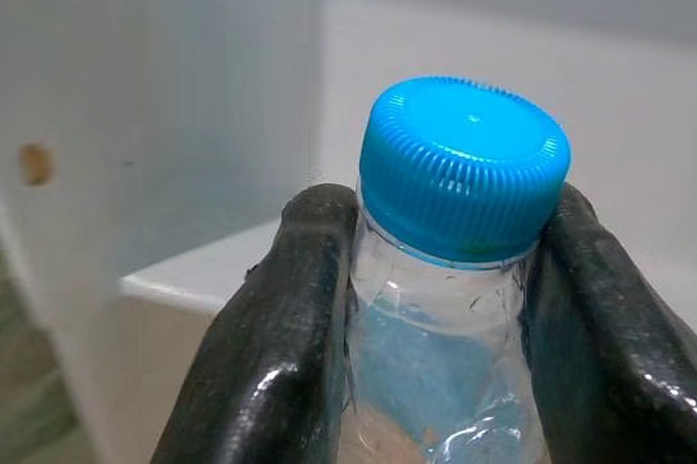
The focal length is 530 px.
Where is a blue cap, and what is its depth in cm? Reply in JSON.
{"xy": [466, 169], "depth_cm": 6.8}
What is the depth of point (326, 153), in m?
0.220
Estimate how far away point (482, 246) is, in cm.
7.3
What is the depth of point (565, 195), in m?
0.083
